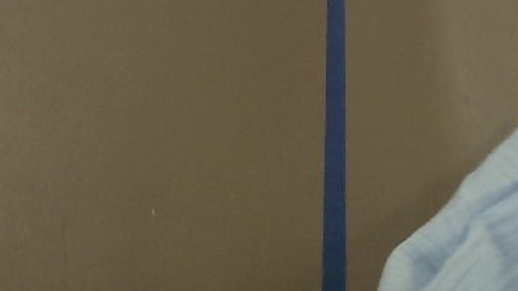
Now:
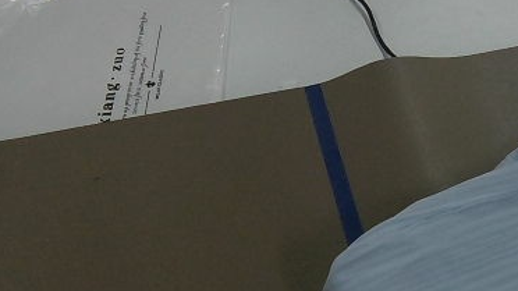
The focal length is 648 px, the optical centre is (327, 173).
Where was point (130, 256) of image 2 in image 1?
[116, 60]
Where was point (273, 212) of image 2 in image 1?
[261, 36]
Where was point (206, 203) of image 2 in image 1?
[200, 22]
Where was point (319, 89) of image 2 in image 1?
out of view
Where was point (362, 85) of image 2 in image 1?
out of view
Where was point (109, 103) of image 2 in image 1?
out of view
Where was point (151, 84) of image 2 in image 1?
out of view
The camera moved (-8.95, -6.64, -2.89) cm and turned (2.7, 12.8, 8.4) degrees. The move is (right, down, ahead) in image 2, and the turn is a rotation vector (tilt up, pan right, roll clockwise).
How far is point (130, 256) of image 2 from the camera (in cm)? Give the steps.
Match in image 1: (116, 60)
Lens distortion: small
Corrected for the turn = (116, 60) rotated by (-2.7, -12.8, -8.4) degrees = (-72, 127)
Disparity in x = -72 - 130 = -202 px
Pixels from centre = -72 - 327 = -399 px
Depth = (focal length * move right - pixels from centre * move ahead) / disparity = (648 * (-8.95) - (-399) * (-2.89)) / (-202) = (-5799.6 - 1153.11) / (-202) = -6952.71 / (-202) = 34.4 cm
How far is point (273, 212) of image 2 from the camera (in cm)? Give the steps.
Match in image 1: (261, 36)
Lens distortion: small
Corrected for the turn = (261, 36) rotated by (-2.7, -12.8, -8.4) degrees = (92, 84)
Disparity in x = 92 - 273 = -181 px
Pixels from centre = 92 - 327 = -235 px
Depth = (focal length * move right - pixels from centre * move ahead) / disparity = (648 * (-8.95) - (-235) * (-2.89)) / (-181) = (-5799.6 - 679.15) / (-181) = -6478.75 / (-181) = 35.8 cm
